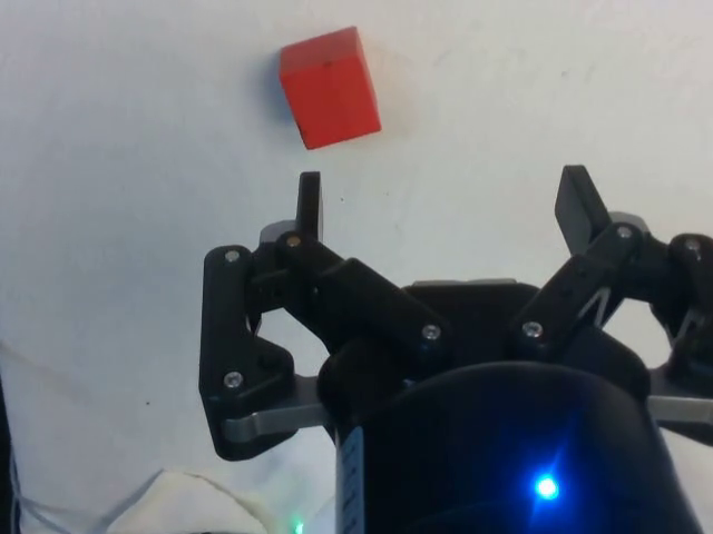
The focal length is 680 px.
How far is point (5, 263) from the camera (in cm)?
51.7
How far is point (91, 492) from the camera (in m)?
0.671
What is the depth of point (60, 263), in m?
0.519
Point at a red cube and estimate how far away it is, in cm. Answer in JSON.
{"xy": [331, 88], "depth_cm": 39.4}
